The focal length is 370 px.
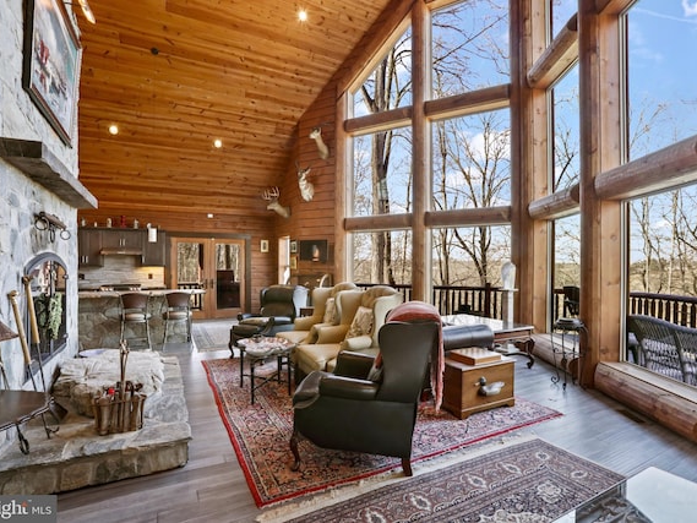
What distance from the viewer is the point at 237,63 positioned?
7010 mm

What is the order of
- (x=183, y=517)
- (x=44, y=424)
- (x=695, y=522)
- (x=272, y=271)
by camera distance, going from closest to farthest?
(x=695, y=522)
(x=183, y=517)
(x=44, y=424)
(x=272, y=271)

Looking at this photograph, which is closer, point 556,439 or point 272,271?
point 556,439

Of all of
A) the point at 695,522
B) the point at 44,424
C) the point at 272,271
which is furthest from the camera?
the point at 272,271

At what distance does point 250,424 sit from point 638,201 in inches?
173

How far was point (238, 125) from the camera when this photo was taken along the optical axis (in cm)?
808

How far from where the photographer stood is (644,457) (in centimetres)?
253

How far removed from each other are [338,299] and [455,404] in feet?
6.21

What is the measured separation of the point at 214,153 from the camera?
8.44 m

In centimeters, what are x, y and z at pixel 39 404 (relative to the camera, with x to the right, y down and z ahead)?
(-160, 74, 201)

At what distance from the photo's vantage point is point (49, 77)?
3186 millimetres

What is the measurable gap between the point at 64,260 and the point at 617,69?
6279 millimetres

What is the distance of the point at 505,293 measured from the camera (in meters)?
5.17

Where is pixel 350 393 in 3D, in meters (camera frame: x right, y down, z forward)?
(0.02, 0.84, 2.37)

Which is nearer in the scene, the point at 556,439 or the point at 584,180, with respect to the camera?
the point at 556,439

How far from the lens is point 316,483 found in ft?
7.57

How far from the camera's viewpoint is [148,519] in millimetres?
2030

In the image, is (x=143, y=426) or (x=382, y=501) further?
(x=143, y=426)

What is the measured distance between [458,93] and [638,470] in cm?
631

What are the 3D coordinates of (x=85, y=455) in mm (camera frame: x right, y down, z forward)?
(-1597, 1177, 2341)

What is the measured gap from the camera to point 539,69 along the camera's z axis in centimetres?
533

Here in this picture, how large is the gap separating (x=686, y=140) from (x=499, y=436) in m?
2.73

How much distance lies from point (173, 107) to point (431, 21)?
5190mm
